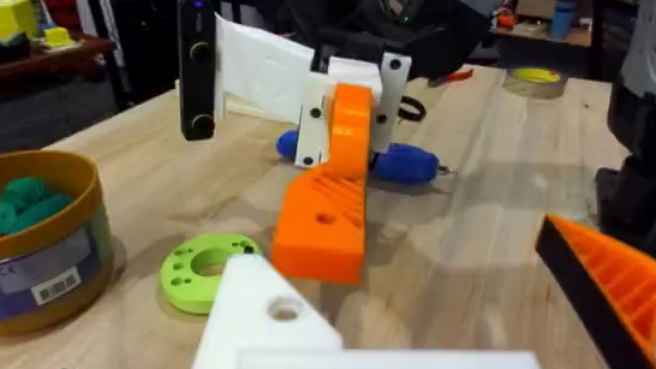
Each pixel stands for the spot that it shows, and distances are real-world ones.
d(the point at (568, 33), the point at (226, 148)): 201.1 cm
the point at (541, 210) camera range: 48.5 cm
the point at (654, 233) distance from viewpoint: 38.6 cm
